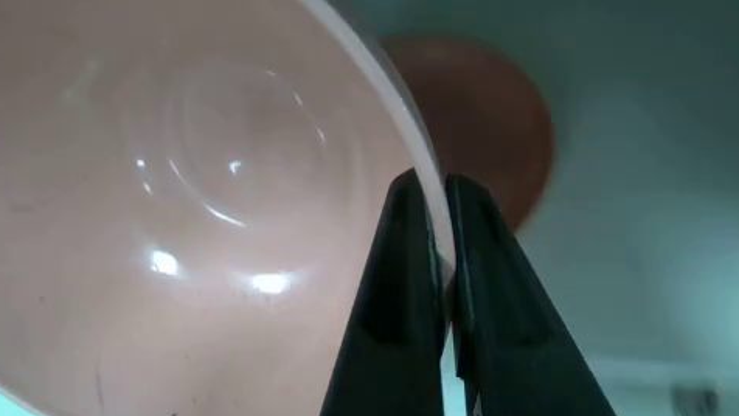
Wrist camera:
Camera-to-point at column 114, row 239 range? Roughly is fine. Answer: 0.17 metres
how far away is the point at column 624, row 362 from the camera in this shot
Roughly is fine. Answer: 0.22 metres
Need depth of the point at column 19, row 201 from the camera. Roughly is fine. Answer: 0.16 metres
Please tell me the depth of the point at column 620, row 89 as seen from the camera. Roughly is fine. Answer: 0.30 metres
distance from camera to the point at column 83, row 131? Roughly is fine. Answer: 0.16 metres
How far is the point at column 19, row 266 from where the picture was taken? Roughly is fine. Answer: 0.16 metres
